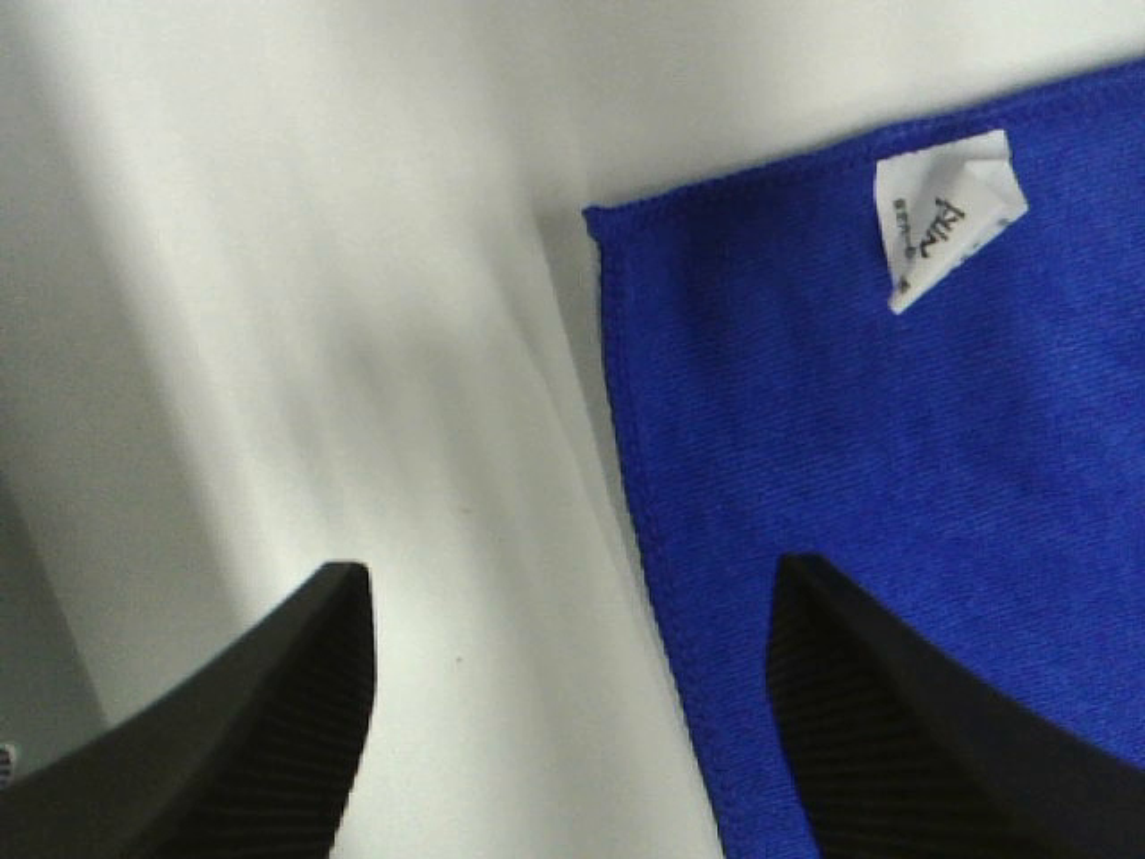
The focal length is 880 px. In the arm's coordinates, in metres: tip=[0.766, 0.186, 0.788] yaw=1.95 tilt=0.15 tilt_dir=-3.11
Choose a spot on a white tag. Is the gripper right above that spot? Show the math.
White tag: at (949, 197)
Going straight down, the gripper lands at: (548, 482)
Error right in the image ≈ 0.071 m
Error up in the image ≈ 0.058 m
Image right, in the arm's axes = (cos(yaw), sin(yaw)) = (cos(1.95), sin(1.95)) = (-0.370, 0.929)
Image up, in the arm's axes = (-sin(yaw), cos(yaw)) = (-0.929, -0.370)
Move = error right * image right + error up * image up = 0.071 * (-0.370, 0.929) + 0.058 * (-0.929, -0.370) = (-0.080, 0.044) m
Target = tip + move = (0.766, 0.186) + (-0.080, 0.044) = (0.686, 0.230) m
Distance to move = sqrt((-0.080)^2 + 0.044^2) = 0.091 m
Lined up (within 0.02 m)? 0.091 >= 0.02, so no
